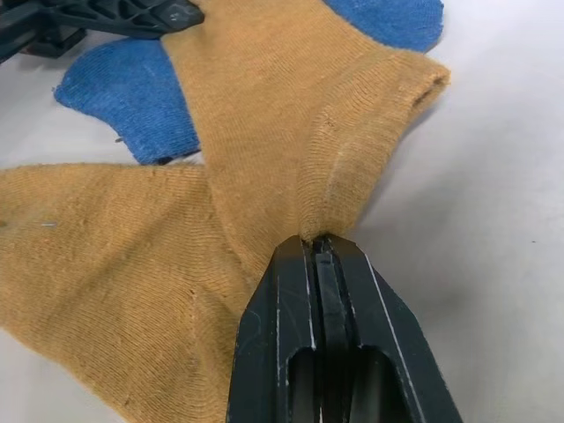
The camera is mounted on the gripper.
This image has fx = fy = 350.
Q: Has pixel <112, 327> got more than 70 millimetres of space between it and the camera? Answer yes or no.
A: Yes.
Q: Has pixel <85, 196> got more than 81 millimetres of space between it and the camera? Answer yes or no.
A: Yes.
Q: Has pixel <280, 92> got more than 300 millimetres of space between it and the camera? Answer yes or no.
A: No.
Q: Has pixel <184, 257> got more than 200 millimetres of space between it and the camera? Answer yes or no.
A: No.
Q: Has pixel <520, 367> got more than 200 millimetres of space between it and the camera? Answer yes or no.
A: No.
